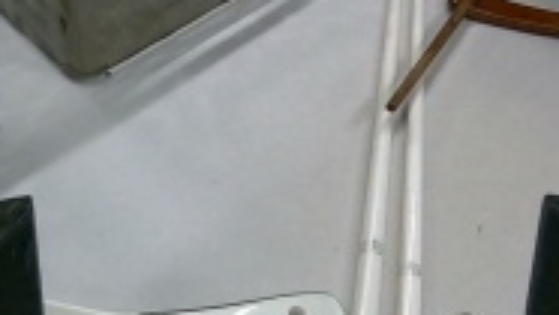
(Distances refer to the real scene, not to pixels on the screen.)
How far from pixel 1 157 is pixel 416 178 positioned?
0.514 feet

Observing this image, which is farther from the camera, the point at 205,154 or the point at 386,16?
the point at 386,16

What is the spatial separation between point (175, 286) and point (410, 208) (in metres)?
0.094

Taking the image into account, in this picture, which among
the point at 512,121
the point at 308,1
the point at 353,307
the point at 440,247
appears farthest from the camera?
the point at 308,1

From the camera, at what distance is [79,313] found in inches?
7.60

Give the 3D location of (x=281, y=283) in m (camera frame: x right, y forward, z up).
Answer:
(0.000, 0.223, -0.044)

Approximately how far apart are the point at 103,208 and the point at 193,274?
4.0 cm

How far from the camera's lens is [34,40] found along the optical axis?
26.1 cm

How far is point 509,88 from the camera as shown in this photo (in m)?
0.305

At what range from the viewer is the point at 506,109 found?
29.7 cm

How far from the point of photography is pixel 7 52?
0.261 metres

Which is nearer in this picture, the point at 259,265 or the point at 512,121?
the point at 259,265

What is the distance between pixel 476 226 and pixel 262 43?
0.119 meters

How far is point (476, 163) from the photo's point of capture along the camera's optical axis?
27.4 centimetres

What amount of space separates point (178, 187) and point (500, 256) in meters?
0.123

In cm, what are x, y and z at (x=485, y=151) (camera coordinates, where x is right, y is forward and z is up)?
(8.5, 27.9, 0.2)

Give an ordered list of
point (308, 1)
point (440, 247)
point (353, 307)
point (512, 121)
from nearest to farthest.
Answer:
point (353, 307) → point (440, 247) → point (512, 121) → point (308, 1)

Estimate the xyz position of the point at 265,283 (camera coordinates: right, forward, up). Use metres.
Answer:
(-0.005, 0.222, -0.043)

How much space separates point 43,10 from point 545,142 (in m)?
0.213

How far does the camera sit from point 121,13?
0.802 feet

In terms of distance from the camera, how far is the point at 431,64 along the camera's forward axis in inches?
11.98

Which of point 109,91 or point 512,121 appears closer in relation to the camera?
point 109,91

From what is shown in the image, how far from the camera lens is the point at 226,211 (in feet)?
0.776
